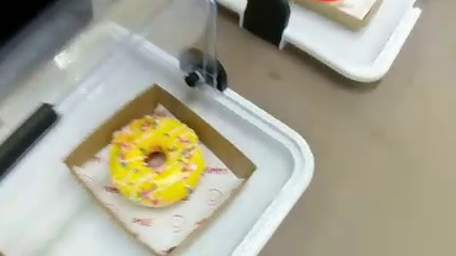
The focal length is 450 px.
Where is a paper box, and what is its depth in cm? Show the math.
Location: (169, 228)
Opposite edges: (110, 118), (212, 220)
Span in the image = sqrt((212 - 110)^2 + (220 - 118)^2) = 144 px
True span ≈ 14.4 cm
Depth = focal length * true span / span in the image = 450 * 14.4 / 144 = 45.0 cm
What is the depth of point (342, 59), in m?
0.475
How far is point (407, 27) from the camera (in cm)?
49.7
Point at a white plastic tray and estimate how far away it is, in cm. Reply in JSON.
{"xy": [363, 54], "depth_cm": 49.8}
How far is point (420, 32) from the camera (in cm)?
52.7
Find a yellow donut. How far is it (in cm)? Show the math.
Location: (153, 187)
Opposite edges: (110, 161), (203, 161)
Span in the image = 203 - 110 = 93 px
True span ≈ 8.9 cm
Depth = focal length * true span / span in the image = 450 * 8.9 / 93 = 43.1 cm
